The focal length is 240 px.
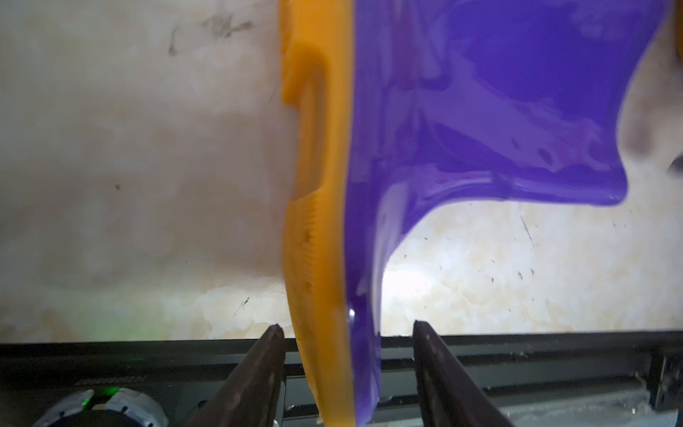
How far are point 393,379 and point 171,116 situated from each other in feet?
0.753

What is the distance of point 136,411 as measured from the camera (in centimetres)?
13.8

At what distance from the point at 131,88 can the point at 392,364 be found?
245 mm

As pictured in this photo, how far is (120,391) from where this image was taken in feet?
0.469

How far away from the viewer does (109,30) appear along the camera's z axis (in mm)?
132

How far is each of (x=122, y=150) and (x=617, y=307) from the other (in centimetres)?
43.8

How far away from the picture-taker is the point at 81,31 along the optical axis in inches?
5.11

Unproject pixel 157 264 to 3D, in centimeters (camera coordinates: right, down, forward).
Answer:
(-11.4, 3.3, 14.6)

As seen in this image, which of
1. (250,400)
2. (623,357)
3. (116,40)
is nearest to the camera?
(250,400)

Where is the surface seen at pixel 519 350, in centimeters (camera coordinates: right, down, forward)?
(16.1, 12.3, 21.6)

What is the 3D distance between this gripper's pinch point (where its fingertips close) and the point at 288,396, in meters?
0.105

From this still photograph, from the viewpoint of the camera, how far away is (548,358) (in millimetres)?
225

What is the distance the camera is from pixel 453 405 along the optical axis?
0.059m

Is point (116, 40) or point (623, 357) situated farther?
point (623, 357)

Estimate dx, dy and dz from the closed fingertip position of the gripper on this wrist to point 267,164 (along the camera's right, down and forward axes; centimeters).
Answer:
(-5.0, -7.6, 6.1)

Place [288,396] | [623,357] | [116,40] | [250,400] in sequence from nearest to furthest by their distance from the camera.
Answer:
1. [250,400]
2. [116,40]
3. [288,396]
4. [623,357]

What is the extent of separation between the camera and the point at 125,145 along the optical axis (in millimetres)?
138

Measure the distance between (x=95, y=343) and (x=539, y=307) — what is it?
1.102 feet

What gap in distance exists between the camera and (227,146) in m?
0.150

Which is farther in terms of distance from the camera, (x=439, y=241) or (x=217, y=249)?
(x=439, y=241)

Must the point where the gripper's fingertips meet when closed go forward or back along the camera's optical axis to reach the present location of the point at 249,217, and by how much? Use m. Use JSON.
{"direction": "forward", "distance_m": 0.061}

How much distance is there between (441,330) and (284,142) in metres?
0.185

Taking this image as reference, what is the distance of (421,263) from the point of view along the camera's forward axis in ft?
0.612

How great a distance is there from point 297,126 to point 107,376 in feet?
0.595

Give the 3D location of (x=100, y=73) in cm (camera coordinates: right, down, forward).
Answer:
(-13.6, -6.9, 13.3)

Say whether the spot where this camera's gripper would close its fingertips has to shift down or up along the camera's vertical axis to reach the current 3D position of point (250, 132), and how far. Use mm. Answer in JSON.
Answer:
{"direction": "up", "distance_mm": 95}

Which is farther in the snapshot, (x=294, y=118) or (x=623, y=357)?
(x=623, y=357)
